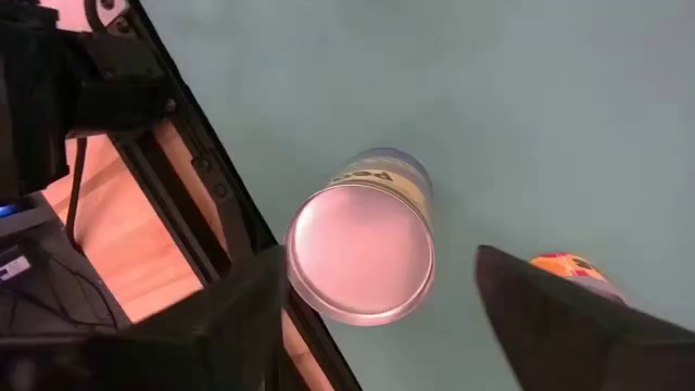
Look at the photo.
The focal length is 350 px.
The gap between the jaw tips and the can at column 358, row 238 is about 2 in.
